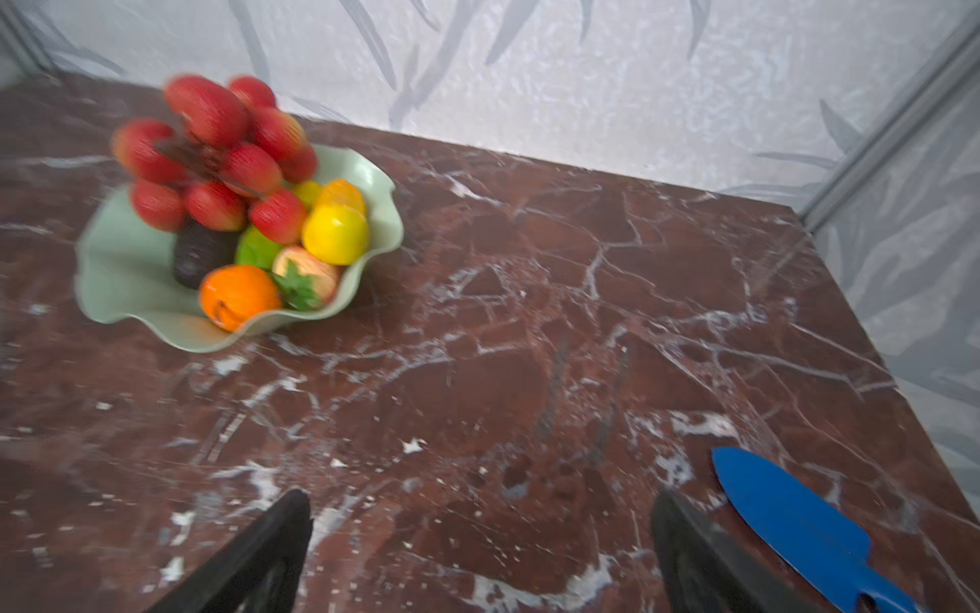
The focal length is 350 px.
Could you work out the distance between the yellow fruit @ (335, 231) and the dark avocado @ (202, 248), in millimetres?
118 millimetres
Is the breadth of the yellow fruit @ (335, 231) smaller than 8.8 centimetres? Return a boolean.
true
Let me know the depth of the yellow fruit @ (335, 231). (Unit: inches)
9.8 inches
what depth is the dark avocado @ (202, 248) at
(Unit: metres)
0.273 metres
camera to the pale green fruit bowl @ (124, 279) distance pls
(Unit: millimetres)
248 millimetres
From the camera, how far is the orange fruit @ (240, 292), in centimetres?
24.2 centimetres
